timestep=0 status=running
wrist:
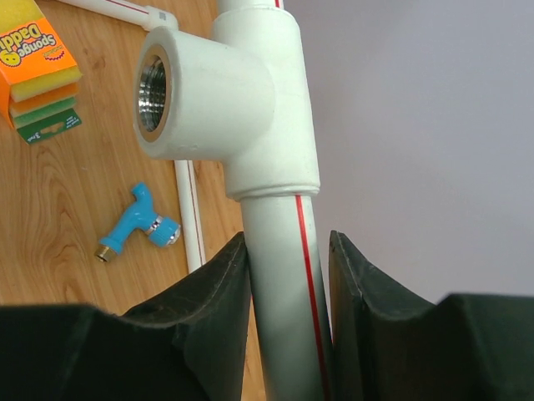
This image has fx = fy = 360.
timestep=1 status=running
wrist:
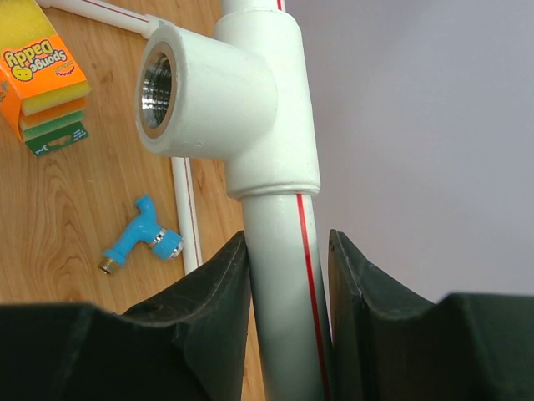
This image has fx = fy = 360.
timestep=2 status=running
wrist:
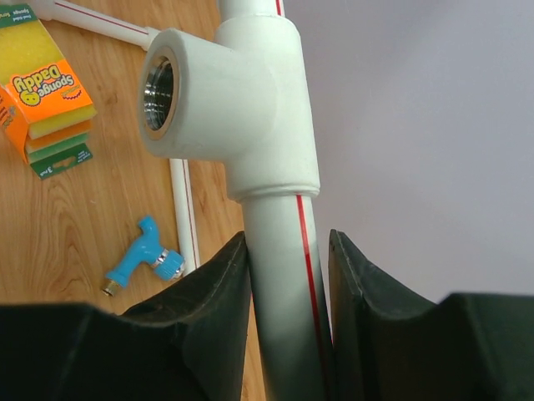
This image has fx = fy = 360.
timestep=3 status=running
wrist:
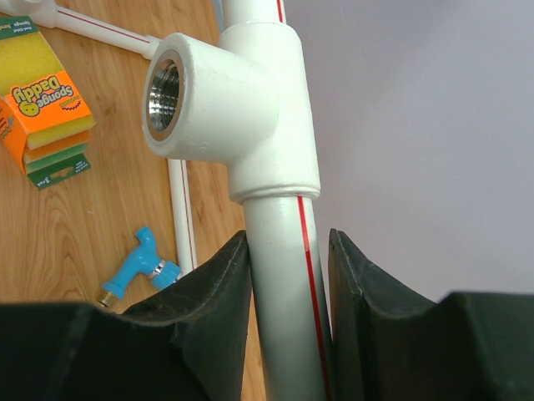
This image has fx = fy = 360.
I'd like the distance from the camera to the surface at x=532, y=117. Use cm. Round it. The depth is 40 cm.
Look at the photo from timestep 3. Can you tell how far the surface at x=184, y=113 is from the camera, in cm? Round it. It's about 10 cm away.
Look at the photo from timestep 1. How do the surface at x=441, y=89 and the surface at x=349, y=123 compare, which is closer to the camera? The surface at x=441, y=89 is the nearer one.
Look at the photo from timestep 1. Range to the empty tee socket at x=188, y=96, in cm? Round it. The camera is 10 cm from the empty tee socket at x=188, y=96.
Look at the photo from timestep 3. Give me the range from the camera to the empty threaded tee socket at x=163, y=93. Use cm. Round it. That's 11 cm.
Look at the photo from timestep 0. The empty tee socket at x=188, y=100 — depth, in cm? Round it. Estimated at 10 cm.
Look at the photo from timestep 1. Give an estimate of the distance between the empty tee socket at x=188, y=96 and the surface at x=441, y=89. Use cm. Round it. The distance is about 46 cm.
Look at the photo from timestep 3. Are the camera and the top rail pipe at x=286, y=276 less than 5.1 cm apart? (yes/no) No.
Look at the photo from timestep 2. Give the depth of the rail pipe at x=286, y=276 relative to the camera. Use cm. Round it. The depth is 11 cm.
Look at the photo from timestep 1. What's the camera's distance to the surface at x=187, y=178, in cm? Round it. That's 54 cm.
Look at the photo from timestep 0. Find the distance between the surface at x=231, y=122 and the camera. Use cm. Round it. Around 11 cm.
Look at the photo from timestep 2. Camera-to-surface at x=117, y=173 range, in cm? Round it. It's 48 cm away.
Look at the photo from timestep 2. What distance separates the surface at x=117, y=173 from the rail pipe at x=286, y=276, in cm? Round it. approx 43 cm
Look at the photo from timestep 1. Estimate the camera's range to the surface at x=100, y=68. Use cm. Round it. The depth is 49 cm.
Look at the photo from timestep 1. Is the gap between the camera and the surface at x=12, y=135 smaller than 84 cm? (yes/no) Yes.
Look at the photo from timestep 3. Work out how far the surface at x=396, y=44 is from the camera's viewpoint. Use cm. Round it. Around 49 cm.
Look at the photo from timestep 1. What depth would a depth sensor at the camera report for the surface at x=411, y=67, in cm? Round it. It's 48 cm away.
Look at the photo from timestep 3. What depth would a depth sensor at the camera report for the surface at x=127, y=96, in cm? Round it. Somewhere near 52 cm.
